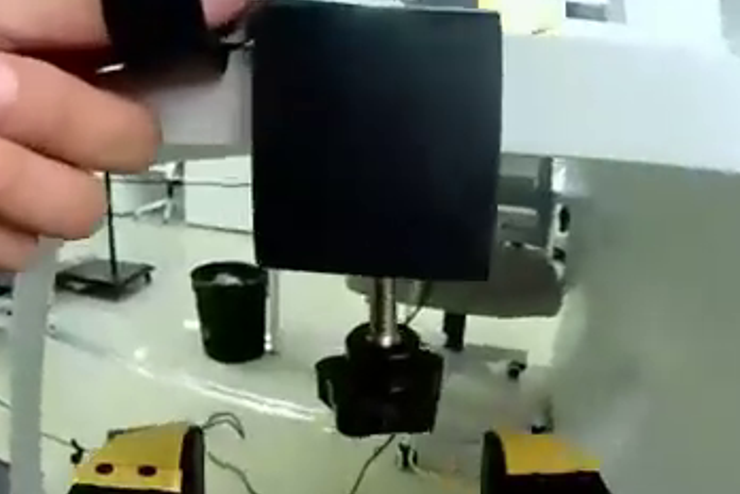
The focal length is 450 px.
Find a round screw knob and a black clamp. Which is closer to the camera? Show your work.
Round screw knob: pixel (379, 386), depth: about 10.8 cm
Black clamp: pixel (375, 139), depth: about 8.5 cm
Depths: 8.5 < 10.8
Answer: black clamp
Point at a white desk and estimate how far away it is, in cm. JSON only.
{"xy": [711, 128], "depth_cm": 6.5}
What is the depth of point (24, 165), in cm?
7.2
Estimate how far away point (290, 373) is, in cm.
130.7
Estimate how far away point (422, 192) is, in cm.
8.5
